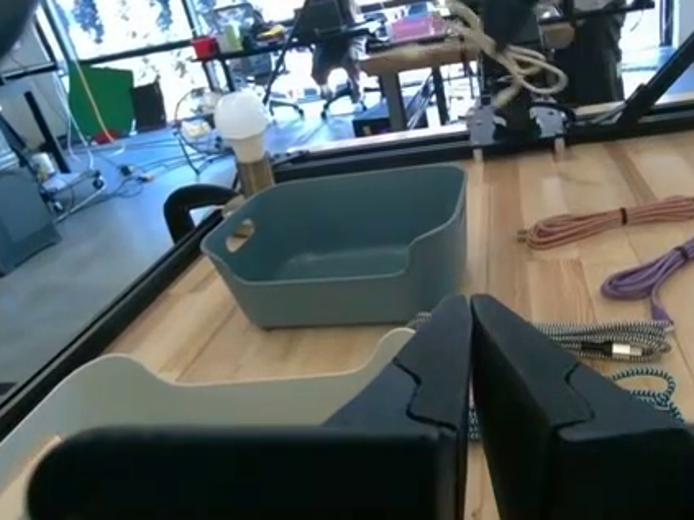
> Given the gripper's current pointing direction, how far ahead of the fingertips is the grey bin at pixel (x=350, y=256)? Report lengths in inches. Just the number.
15
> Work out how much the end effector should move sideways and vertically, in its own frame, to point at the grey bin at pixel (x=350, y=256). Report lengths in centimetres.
left: 8, then down: 15
